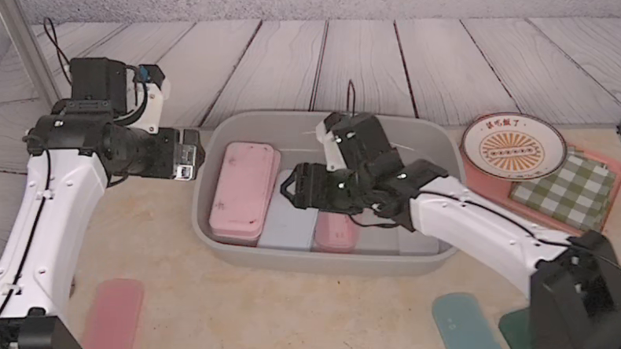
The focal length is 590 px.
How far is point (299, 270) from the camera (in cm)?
102.0
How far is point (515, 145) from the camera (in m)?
1.191
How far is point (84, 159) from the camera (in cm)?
56.8
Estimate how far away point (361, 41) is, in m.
1.111
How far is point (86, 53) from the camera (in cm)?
113.0
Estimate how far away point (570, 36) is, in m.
1.110
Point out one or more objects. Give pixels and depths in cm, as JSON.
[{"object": "pink serving tray", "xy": [619, 174], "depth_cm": 113.7}, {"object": "orange patterned plate", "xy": [512, 145], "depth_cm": 119.5}, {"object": "green checkered cloth", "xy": [585, 180], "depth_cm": 113.2}]
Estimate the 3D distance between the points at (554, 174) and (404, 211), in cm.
54.4
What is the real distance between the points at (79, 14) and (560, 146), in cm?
93.6
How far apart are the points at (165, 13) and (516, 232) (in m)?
0.749
